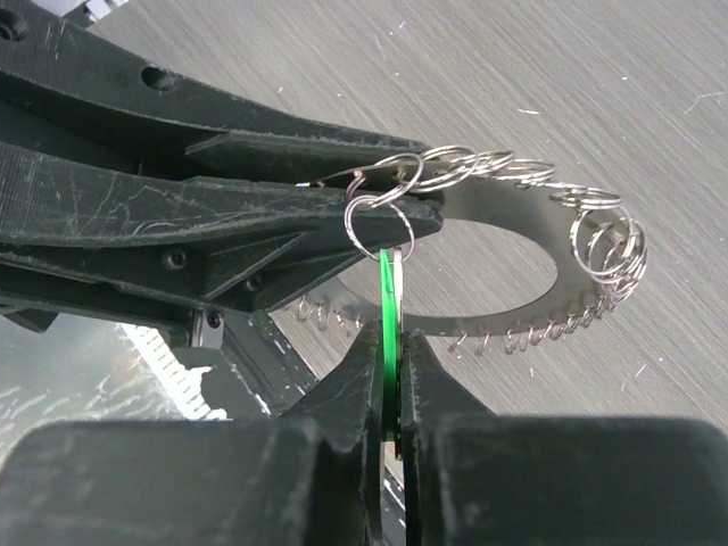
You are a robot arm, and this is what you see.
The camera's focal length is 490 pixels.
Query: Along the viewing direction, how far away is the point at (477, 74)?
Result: I'd say 575 mm.
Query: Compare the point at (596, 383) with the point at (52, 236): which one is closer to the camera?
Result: Looks like the point at (52, 236).
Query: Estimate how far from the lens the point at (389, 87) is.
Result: The depth is 582 mm.
